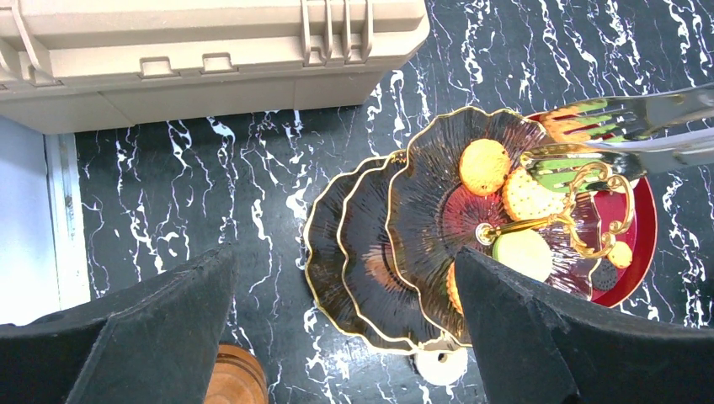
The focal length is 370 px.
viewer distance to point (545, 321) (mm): 81
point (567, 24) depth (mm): 615
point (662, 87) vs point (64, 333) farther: point (662, 87)
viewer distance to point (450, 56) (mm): 564
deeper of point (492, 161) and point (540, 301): point (492, 161)
